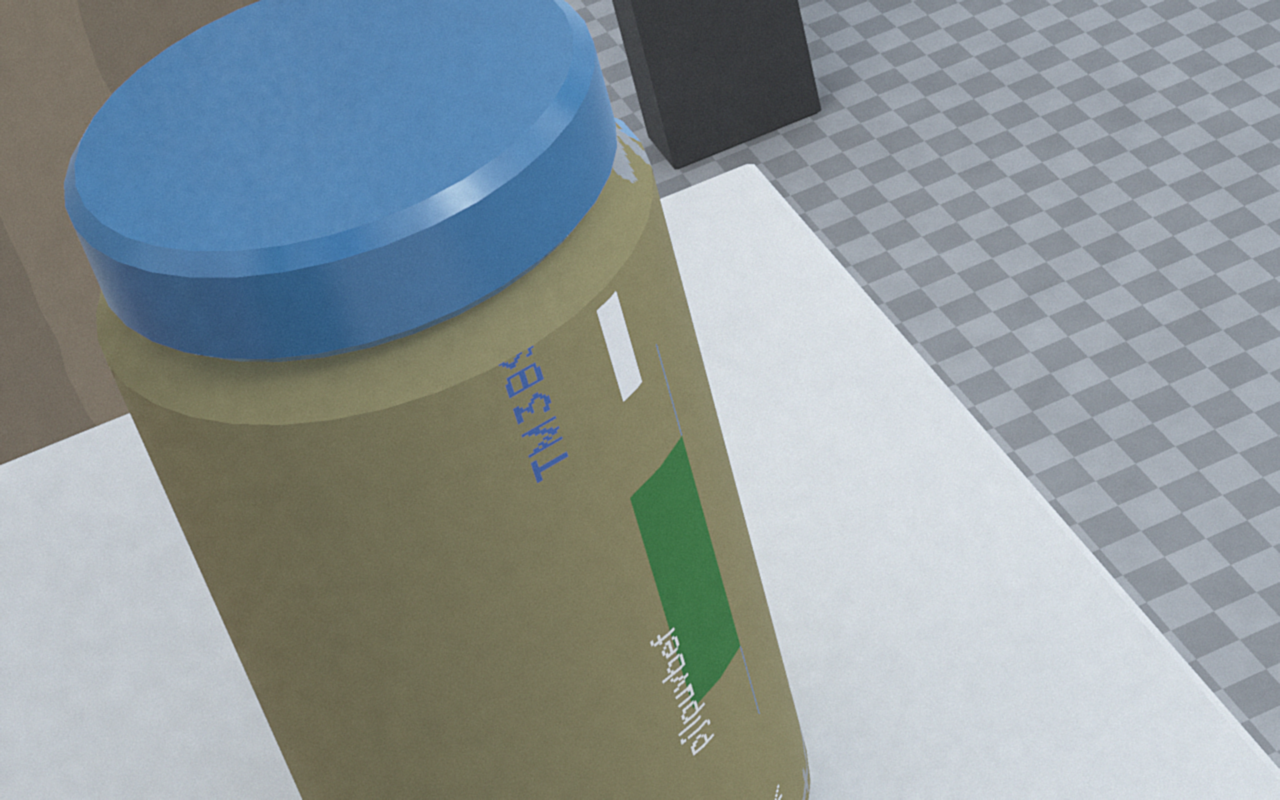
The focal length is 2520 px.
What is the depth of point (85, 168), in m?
0.287
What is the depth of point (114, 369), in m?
0.290
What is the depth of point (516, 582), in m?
0.290
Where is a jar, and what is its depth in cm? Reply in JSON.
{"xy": [434, 406], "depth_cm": 27.3}
